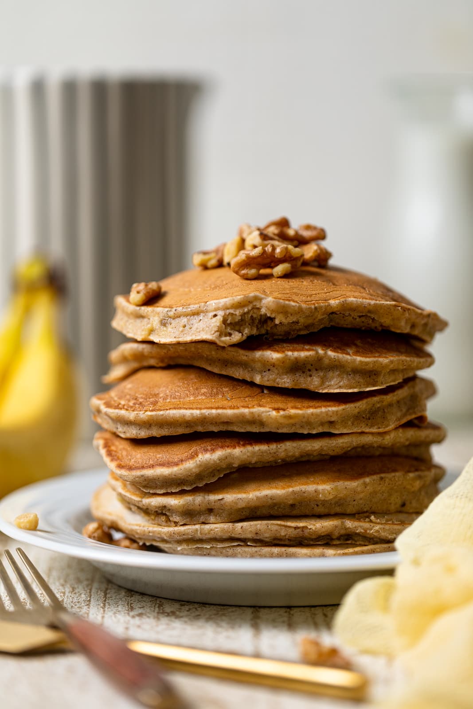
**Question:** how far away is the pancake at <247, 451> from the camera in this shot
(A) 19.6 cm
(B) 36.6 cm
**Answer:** B

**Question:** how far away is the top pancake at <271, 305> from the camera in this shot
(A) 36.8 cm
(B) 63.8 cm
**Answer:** A

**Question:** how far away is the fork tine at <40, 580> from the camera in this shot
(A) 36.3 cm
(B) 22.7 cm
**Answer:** A

